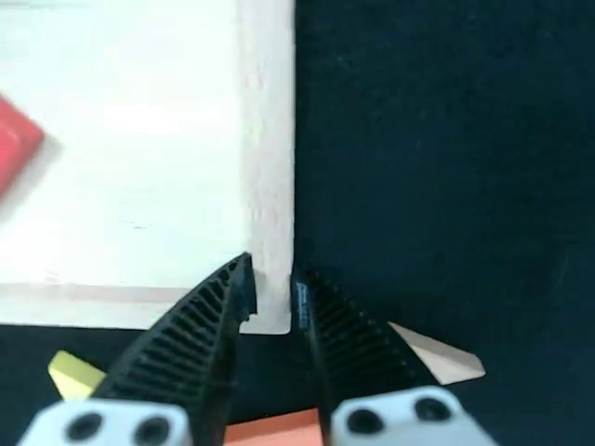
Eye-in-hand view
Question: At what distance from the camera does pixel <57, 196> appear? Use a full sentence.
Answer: The distance between the lens and pixel <57, 196> is 5 in.

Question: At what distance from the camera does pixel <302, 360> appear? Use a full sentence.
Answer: The distance between the lens and pixel <302, 360> is 6 in.

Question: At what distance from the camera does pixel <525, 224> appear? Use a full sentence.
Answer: The distance between the lens and pixel <525, 224> is 5 in.

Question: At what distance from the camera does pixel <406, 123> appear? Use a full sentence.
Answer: The distance between the lens and pixel <406, 123> is 4 in.

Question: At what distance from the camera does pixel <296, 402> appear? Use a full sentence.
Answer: The distance between the lens and pixel <296, 402> is 6 in.

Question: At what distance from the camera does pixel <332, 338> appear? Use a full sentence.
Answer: The distance between the lens and pixel <332, 338> is 4 in.

